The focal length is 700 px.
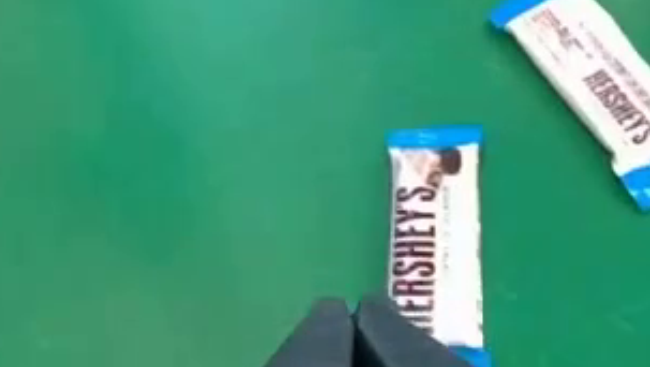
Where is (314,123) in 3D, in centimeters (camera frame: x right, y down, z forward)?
(-0.4, -2.3, 27.0)

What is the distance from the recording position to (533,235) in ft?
0.771

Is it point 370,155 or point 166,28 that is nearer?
point 370,155

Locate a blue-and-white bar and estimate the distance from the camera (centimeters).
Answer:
(436,239), 23.2 centimeters

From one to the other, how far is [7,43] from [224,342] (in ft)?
0.608

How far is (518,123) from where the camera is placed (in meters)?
0.254

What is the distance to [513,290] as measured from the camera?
0.228 meters

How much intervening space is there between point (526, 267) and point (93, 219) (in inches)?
6.38

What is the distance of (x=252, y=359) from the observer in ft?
0.767

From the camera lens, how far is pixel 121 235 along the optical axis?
0.265 meters

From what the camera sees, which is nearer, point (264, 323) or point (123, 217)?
point (264, 323)

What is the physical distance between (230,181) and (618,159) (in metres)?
0.136

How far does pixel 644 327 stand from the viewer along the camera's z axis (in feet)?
0.708

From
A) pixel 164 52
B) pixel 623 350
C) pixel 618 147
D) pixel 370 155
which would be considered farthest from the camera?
pixel 164 52

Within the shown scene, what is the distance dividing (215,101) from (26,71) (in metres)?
0.096

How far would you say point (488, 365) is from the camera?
21.4cm

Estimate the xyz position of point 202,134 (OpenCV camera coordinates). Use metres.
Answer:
(-0.049, -0.020, 0.278)

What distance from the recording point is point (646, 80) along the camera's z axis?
24.2 centimetres
